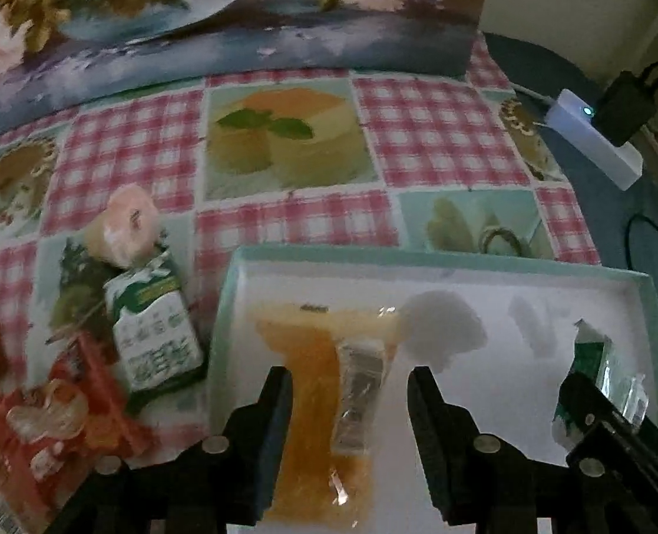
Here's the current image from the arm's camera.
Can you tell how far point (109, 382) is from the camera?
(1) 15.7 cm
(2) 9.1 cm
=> (1)
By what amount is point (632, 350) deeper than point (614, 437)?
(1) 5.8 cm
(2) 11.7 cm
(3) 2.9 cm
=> (2)
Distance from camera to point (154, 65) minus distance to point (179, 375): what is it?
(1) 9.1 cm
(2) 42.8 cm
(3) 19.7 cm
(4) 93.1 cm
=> (1)
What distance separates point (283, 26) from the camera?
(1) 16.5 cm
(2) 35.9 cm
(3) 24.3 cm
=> (3)
